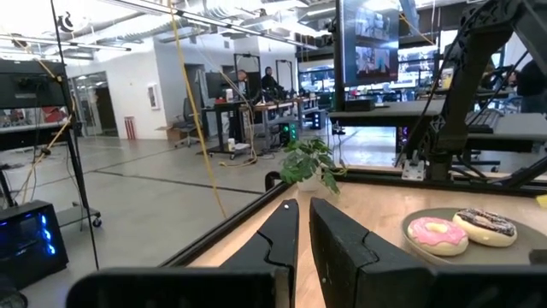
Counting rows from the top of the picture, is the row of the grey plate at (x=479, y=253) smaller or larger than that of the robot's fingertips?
The row number is larger for the grey plate at (x=479, y=253).
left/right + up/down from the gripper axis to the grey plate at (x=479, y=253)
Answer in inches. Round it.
You'd move 11 in right and 9 in down.
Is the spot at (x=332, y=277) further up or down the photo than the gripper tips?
The spot at (x=332, y=277) is further down in the photo.
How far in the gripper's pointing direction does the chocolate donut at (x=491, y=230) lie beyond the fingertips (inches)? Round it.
Estimated 10 in.
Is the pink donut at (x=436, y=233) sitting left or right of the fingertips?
Going by the photo, right.
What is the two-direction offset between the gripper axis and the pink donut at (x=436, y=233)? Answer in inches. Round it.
The gripper should go 9 in right and 8 in down.
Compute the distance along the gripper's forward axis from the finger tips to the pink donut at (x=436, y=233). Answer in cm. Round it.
Approx. 25 cm.
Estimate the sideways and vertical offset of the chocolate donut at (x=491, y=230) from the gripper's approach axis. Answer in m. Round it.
Shift 0.31 m right and 0.19 m down.
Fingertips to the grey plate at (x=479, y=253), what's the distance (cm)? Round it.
Looks like 43 cm.
